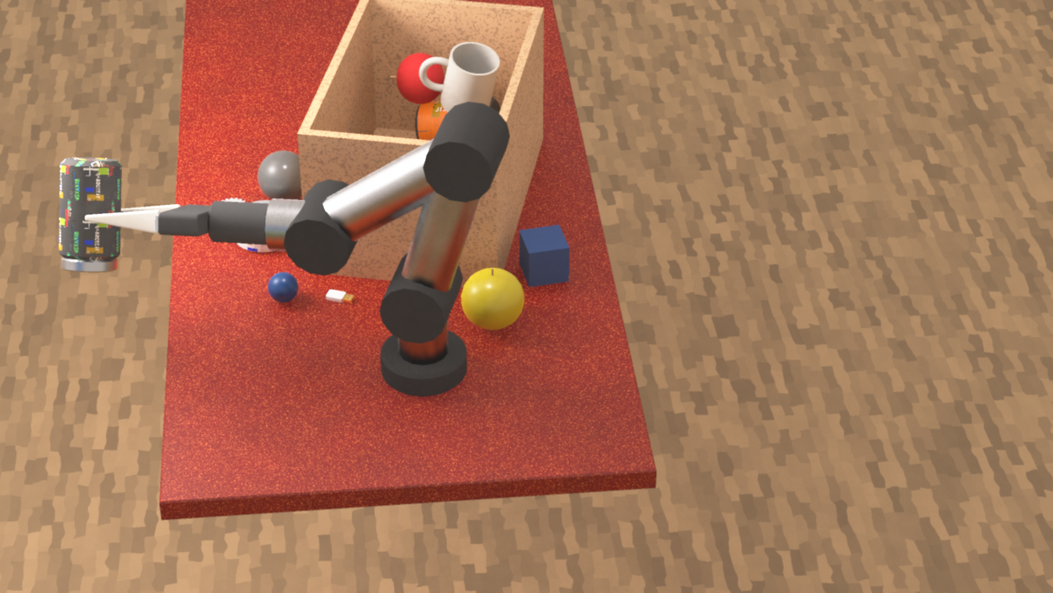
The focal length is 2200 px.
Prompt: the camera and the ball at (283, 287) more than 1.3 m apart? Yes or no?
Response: Yes

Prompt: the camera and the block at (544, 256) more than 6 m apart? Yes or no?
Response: No

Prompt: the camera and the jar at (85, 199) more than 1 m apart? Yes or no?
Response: Yes

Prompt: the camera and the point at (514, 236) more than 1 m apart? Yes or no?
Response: Yes

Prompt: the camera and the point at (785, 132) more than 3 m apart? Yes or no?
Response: Yes

